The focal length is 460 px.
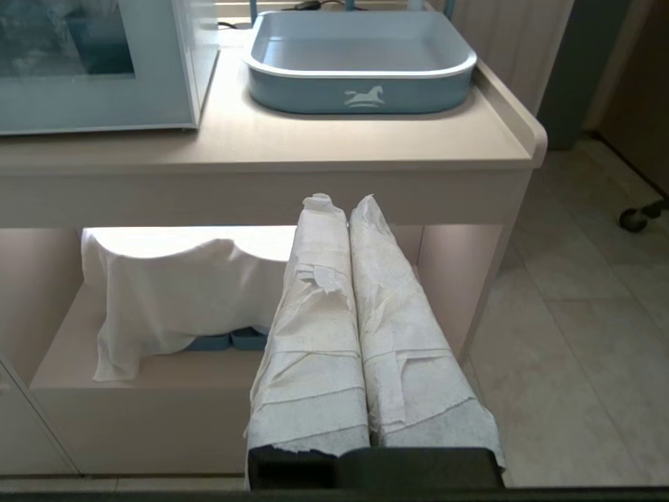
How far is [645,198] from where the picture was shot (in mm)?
2100

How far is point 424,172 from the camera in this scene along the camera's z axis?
0.581m

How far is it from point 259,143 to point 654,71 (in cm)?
228.5

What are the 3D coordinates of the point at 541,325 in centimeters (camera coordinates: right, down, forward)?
(67.3, 24.3, 155.6)

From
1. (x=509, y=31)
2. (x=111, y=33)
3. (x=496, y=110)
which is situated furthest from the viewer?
(x=509, y=31)

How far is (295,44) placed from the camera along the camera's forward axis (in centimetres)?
88.9

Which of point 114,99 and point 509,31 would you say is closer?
point 114,99

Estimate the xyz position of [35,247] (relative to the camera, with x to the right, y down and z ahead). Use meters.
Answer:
(-0.592, -0.007, 0.881)

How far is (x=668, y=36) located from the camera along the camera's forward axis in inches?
81.82

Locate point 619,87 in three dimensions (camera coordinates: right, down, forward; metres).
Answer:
(1.405, -0.808, 2.388)

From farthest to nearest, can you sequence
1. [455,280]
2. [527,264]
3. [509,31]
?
1. [527,264]
2. [509,31]
3. [455,280]

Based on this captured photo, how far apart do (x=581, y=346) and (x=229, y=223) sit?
1.328 meters

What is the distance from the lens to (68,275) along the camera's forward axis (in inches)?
39.48

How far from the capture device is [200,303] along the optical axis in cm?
84.5

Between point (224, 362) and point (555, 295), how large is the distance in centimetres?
123.3

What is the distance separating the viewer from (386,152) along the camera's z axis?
580 mm

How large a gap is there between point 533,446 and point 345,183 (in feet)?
3.425

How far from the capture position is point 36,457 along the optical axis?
3.345 feet

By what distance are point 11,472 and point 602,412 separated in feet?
5.134

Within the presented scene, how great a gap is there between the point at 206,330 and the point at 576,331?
123.0 centimetres

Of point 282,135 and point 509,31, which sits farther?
point 509,31

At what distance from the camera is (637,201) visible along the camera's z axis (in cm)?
207.2

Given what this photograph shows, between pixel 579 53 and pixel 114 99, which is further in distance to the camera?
pixel 579 53
